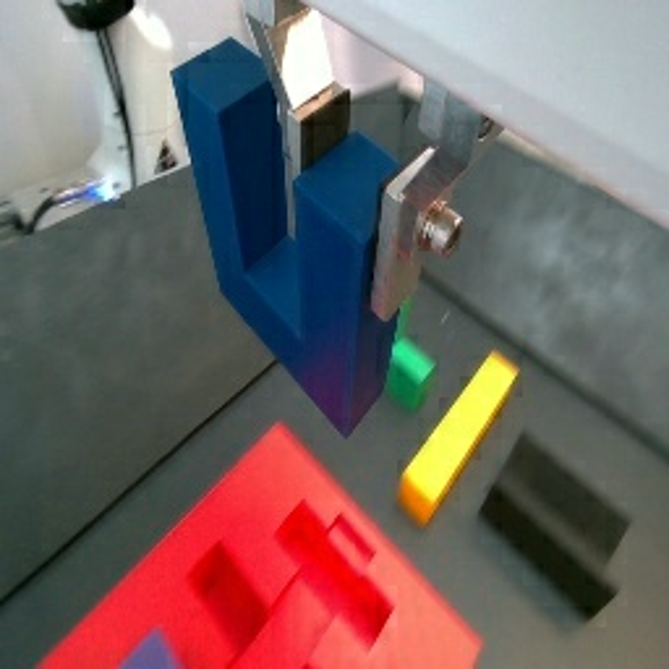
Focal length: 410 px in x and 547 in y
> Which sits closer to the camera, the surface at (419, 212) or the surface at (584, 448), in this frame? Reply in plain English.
Looks like the surface at (419, 212).
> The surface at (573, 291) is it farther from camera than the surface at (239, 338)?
Yes.
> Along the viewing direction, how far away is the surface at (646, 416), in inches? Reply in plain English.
Its depth is about 20.5 in.
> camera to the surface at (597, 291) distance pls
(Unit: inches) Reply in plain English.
That's 22.1 in.
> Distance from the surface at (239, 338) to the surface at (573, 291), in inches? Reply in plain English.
Looks like 18.3 in.
